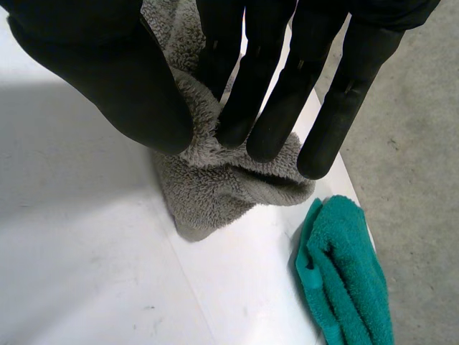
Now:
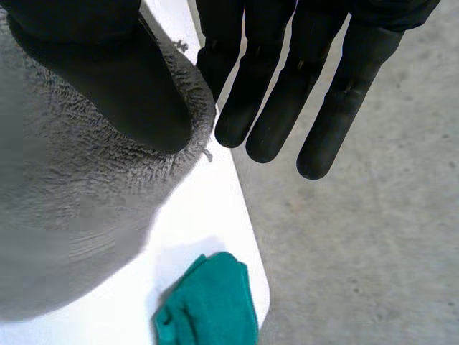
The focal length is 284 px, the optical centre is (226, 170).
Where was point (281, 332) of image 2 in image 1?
[390, 286]
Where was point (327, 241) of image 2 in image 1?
[447, 179]
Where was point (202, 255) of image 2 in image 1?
[317, 200]
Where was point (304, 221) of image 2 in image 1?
[414, 159]
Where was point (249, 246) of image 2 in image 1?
[349, 193]
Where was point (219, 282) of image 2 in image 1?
[351, 223]
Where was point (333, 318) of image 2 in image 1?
[458, 267]
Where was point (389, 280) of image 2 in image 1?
out of view
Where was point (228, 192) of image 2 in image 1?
hidden
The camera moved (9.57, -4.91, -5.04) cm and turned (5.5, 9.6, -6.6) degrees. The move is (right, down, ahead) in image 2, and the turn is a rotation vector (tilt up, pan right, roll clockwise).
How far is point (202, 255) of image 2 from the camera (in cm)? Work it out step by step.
Same point in image 1: (317, 200)
Lens distortion: small
Corrected for the turn = (317, 200) rotated by (-5.5, -9.6, 6.6) degrees = (262, 234)
Shift in x = 262 - 202 = 60 px
Pixels from centre = 262 - 226 = 36 px
Depth = (focal length × move right - pixels from centre × move ahead) / shift = (284 × 9.57 - 36 × (-5.04)) / 60 = (2717.88 - (-181.44)) / 60 = 2899.32 / 60 = 48.3 cm
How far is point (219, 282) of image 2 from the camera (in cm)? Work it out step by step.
Same point in image 1: (351, 223)
Lens distortion: small
Corrected for the turn = (351, 223) rotated by (-5.5, -9.6, 6.6) degrees = (292, 259)
Shift in x = 292 - 219 = 73 px
Pixels from centre = 292 - 226 = 66 px
Depth = (focal length × move right - pixels from centre × move ahead) / shift = (284 × 9.57 - 66 × (-5.04)) / 73 = (2717.88 - (-332.64)) / 73 = 3050.52 / 73 = 41.8 cm
